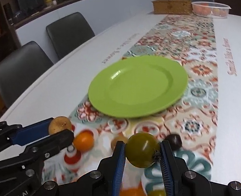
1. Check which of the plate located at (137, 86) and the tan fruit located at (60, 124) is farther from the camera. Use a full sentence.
Of the plate located at (137, 86) and the tan fruit located at (60, 124), the camera is farther from the plate.
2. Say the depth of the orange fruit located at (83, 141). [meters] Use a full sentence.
Along the camera's viewing axis, the orange fruit located at (83, 141) is 0.240 m out.
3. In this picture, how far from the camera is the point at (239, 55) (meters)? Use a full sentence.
In this image, the depth of the point at (239, 55) is roughly 0.365 m.
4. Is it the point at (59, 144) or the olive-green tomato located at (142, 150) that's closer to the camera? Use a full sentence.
Of the two, the point at (59, 144) and the olive-green tomato located at (142, 150), the one nearest the camera is the olive-green tomato located at (142, 150).
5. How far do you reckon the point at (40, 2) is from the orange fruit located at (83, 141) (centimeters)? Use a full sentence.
Going straight from the point at (40, 2) to the orange fruit located at (83, 141) covers 155.0 cm.
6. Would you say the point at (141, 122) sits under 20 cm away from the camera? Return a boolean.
False
